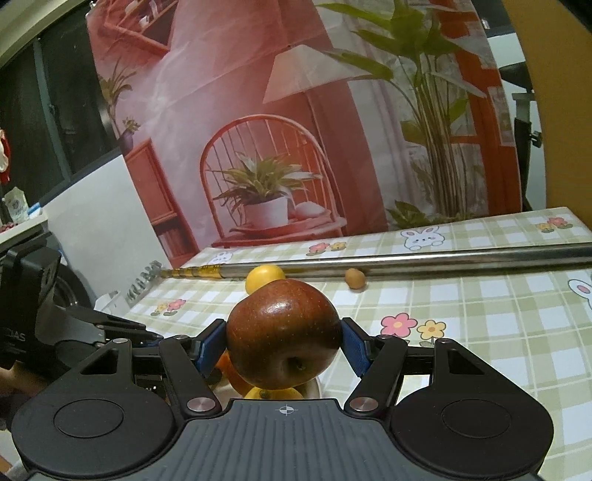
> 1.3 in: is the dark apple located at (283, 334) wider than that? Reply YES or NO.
YES.
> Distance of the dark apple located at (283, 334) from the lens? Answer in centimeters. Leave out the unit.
11
